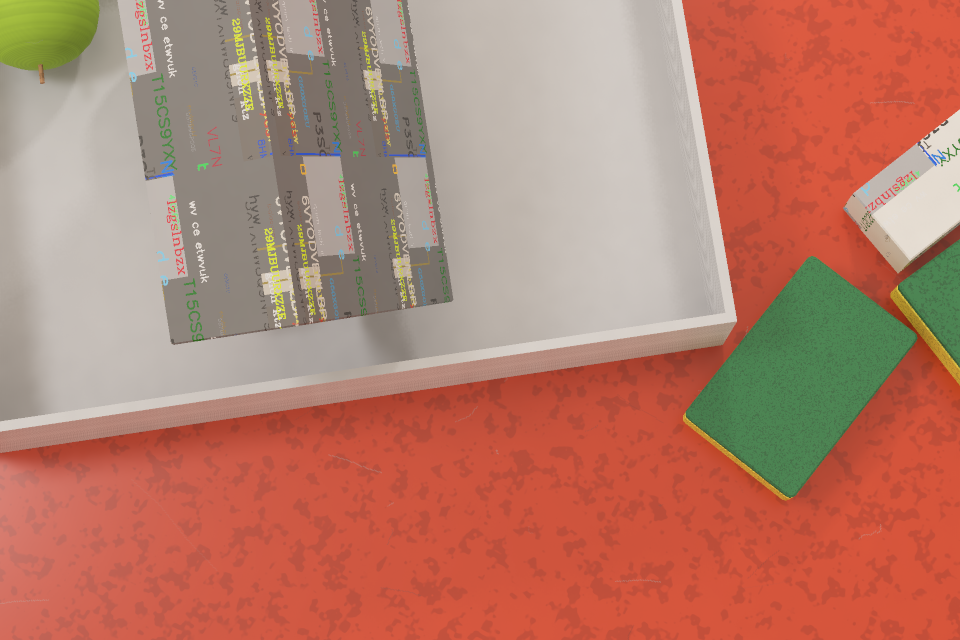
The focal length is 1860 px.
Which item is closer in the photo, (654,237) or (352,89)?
(352,89)

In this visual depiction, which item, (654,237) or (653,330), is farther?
(654,237)

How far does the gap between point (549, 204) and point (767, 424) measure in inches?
6.58

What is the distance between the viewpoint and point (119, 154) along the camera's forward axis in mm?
1017

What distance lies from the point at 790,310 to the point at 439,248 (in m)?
0.186

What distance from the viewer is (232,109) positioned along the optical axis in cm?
81.3

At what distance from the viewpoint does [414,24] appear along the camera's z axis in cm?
102.4

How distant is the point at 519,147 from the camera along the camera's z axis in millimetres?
1010

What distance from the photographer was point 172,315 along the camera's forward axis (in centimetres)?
83.4

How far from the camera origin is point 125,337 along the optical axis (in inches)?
39.37

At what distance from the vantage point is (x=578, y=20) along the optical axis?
1021 millimetres

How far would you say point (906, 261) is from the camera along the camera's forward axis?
3.171 feet

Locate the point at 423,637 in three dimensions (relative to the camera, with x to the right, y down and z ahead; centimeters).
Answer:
(-3.0, 16.6, 97.1)

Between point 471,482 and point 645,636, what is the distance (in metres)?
0.121

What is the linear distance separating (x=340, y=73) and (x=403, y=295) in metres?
0.112

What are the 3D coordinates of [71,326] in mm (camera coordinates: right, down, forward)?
(-220, 4, 1002)

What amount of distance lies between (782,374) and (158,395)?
1.083 ft

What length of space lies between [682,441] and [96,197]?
34.4 centimetres

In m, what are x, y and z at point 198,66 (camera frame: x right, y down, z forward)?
(-0.124, -0.112, 0.818)

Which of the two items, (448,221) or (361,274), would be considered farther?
(448,221)

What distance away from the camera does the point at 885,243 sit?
977 mm
